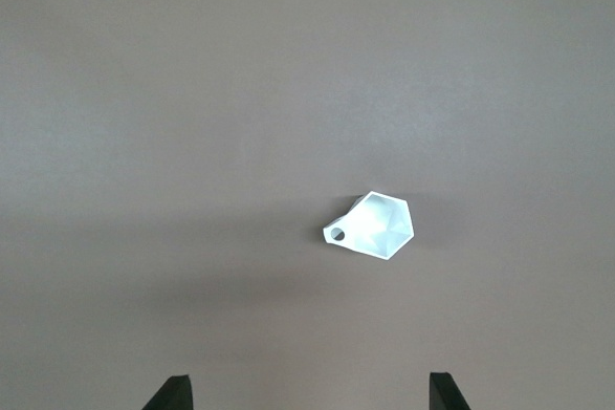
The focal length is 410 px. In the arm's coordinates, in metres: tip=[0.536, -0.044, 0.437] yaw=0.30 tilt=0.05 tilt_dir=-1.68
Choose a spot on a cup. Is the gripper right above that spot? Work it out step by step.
Cup: at (376, 223)
Spot straight below the gripper: (332, 230)
Gap right in the picture ~ 0.061 m
Gap up in the picture ~ 0.007 m
Picture right, in the arm's axes = (cos(yaw), sin(yaw)) = (cos(0.30), sin(0.30)) = (0.955, 0.296)
Picture up, in the arm's axes = (-sin(yaw), cos(yaw)) = (-0.296, 0.955)
Move = gap right * picture right + gap up * picture up = 0.061 * (0.955, 0.296) + 0.007 * (-0.296, 0.955) = (0.056, 0.025) m
New position = tip + move = (0.536, -0.044) + (0.056, 0.025) = (0.592, -0.019) m
Distance to move = sqrt(0.056**2 + 0.025**2) = 0.061 m
Lined up (within 0.02 m)? 0.061 >= 0.02, so no
